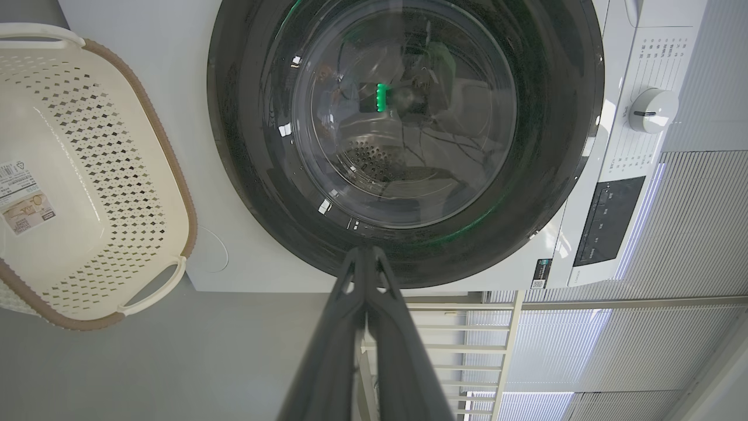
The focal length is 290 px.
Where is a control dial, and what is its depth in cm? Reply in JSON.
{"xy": [653, 113], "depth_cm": 32.2}
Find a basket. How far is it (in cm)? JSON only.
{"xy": [97, 218], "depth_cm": 39.6}
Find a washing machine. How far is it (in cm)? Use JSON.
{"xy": [435, 129], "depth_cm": 39.8}
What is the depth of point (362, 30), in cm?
34.3
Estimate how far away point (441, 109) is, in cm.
38.6
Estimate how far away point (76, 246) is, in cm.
36.6
